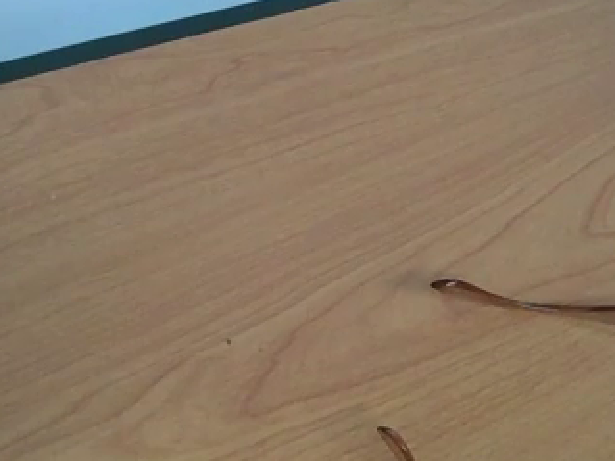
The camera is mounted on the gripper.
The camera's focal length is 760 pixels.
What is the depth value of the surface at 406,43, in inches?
17.6in
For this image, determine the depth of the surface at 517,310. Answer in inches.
13.8in
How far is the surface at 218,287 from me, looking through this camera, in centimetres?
32.8cm
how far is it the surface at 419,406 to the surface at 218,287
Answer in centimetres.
9.9cm
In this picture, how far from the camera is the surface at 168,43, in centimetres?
41.8cm
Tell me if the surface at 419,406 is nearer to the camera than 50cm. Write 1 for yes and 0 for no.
1
